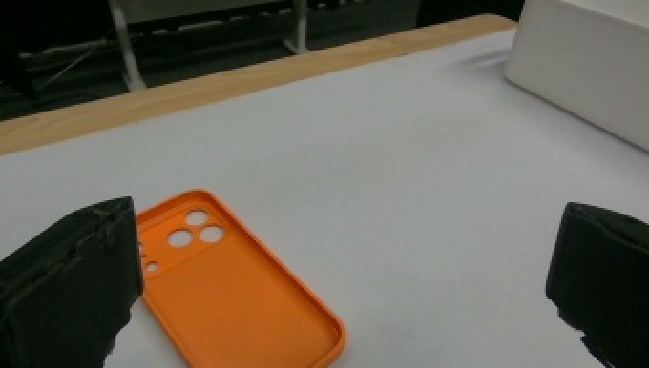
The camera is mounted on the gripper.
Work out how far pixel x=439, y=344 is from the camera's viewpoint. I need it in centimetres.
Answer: That's 22.6 centimeters.
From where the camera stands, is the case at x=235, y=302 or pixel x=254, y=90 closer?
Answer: Looks like the case at x=235, y=302.
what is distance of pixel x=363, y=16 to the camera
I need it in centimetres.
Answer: It's 238.7 centimeters away.
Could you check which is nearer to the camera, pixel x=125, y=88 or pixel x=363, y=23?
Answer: Should be pixel x=125, y=88.
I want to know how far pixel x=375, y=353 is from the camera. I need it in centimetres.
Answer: It's 21.9 centimeters away.
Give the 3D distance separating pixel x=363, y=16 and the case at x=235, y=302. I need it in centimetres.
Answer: 239.5 centimeters
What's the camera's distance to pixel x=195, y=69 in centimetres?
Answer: Somewhere near 180.1 centimeters.
